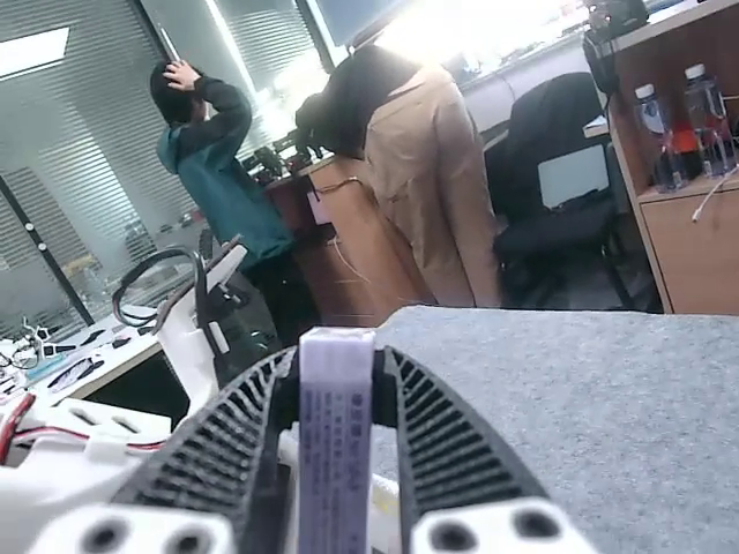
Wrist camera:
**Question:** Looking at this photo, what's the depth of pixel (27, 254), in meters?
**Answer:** Approximately 2.244 m

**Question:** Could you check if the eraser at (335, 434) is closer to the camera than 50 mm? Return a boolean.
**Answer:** False

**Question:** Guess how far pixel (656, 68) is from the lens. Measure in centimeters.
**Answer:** Approximately 103.4 cm

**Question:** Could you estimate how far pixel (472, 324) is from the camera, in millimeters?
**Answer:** Approximately 626 mm

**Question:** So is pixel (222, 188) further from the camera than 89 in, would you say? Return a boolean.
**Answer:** False

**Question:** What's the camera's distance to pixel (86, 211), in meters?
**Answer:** Approximately 2.412 m

